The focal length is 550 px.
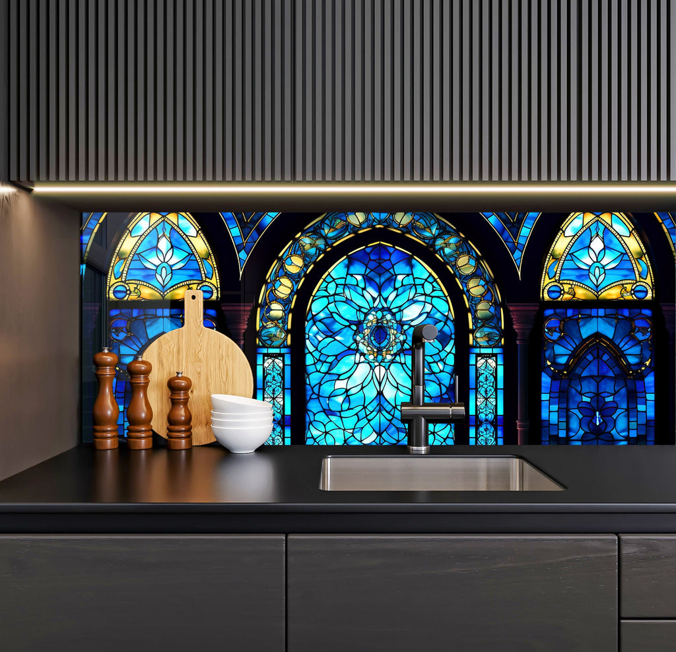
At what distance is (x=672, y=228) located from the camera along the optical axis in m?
1.82

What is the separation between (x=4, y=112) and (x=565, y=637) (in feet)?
5.72

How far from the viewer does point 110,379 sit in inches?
65.6

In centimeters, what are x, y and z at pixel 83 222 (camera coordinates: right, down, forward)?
(-85, -34, 183)

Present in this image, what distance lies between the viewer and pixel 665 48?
1383 millimetres

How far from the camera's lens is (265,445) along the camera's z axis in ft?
5.87

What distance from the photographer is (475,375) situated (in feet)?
6.06

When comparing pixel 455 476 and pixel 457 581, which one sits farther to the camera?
pixel 455 476

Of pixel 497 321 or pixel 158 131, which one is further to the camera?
pixel 497 321

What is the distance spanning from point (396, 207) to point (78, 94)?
913 millimetres

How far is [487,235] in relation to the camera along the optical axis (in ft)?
6.11

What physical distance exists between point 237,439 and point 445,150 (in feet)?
3.22

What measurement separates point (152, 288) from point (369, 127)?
2.98ft

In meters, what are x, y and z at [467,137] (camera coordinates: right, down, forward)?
(0.33, -0.47, 1.38)

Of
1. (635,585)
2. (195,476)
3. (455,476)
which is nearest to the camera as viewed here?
(635,585)

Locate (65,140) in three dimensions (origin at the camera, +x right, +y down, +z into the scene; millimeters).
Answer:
(-685, -468, 1379)

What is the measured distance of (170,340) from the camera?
174 cm

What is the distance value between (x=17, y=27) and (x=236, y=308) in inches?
37.6

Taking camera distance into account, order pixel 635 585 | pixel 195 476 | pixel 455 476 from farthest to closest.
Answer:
pixel 455 476 → pixel 195 476 → pixel 635 585

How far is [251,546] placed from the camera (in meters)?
1.09

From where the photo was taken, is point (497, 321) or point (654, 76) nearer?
point (654, 76)

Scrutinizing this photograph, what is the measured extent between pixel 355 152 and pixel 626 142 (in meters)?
0.68

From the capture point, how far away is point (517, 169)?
4.55 feet
